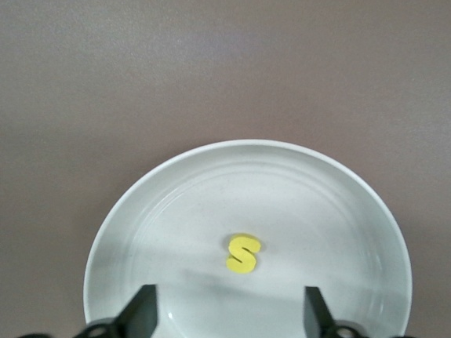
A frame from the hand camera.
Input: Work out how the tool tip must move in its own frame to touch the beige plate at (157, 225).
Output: Left: 48 mm, up: 33 mm, forward: 29 mm
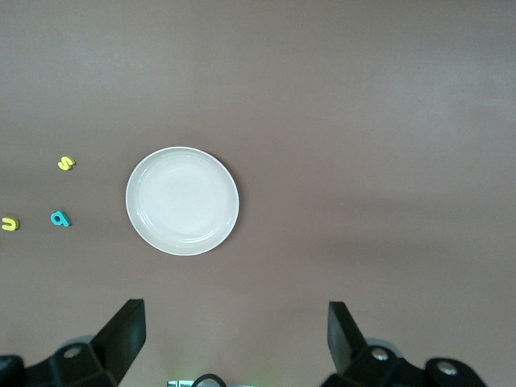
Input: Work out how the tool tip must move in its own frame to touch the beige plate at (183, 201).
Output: Left: 125 mm, up: 1 mm, forward: 409 mm
